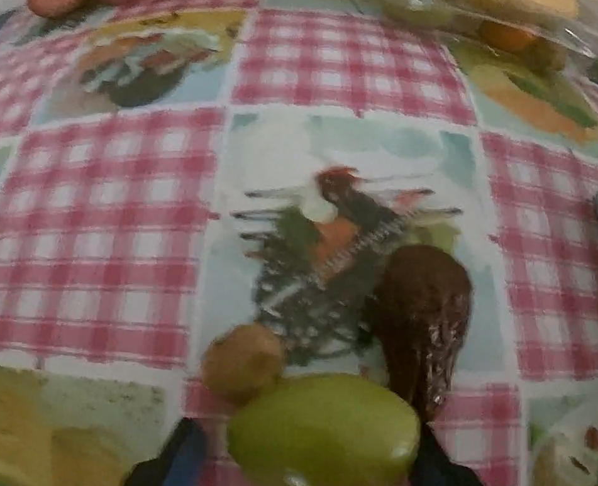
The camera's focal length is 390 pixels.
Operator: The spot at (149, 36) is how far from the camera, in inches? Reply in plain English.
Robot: It's about 8.6 inches away.
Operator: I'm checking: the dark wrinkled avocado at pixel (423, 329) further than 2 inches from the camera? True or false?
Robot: True
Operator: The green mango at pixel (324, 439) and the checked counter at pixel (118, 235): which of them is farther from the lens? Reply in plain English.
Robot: The checked counter is further away.
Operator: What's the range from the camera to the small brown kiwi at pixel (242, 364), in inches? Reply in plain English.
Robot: About 4.2 inches.
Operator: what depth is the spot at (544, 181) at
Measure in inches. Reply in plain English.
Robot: Somewhere near 6.6 inches.
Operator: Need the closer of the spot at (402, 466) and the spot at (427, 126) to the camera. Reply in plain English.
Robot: The spot at (402, 466), by the look of it.
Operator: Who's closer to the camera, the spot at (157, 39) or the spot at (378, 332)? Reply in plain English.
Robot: The spot at (378, 332).
